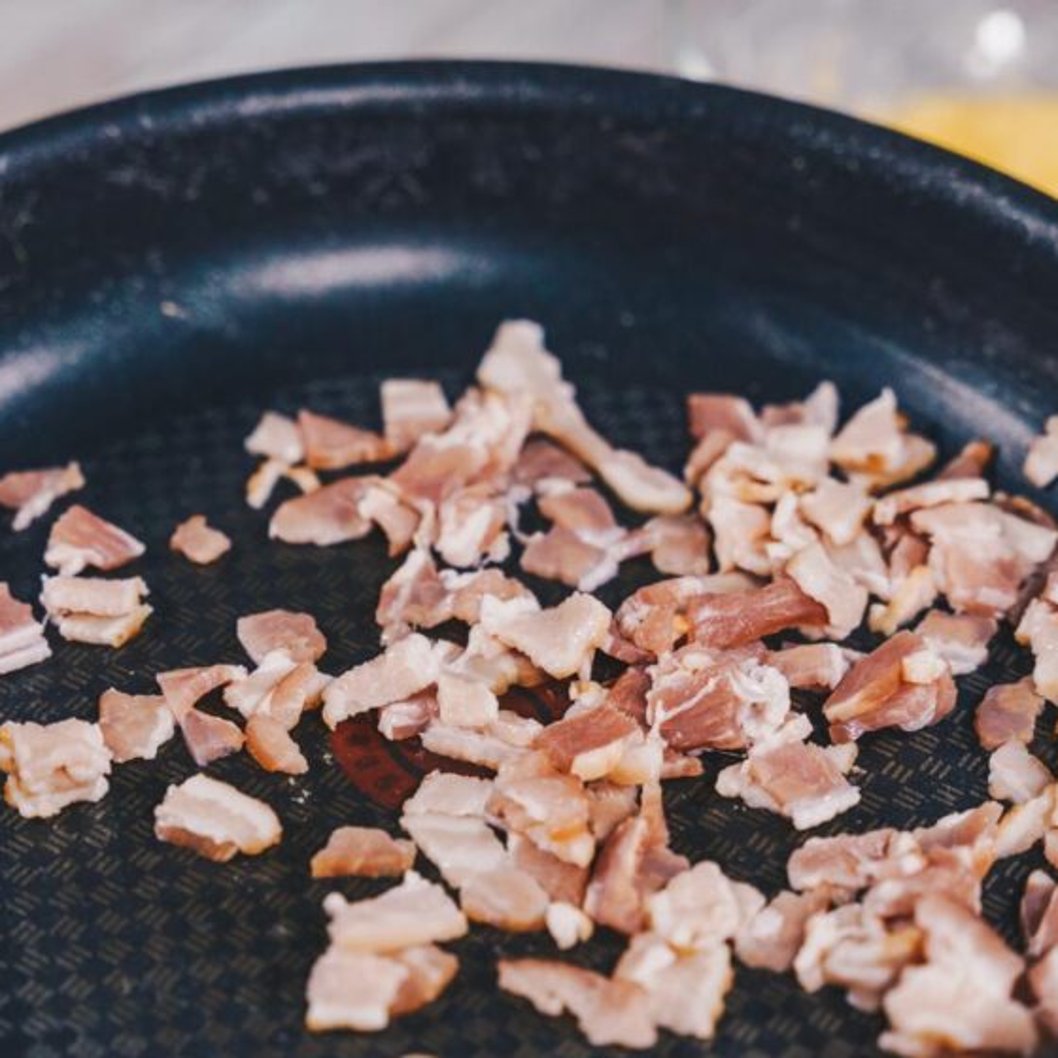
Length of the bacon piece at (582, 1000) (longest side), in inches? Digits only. 1.1
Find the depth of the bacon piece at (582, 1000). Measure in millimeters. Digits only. 472
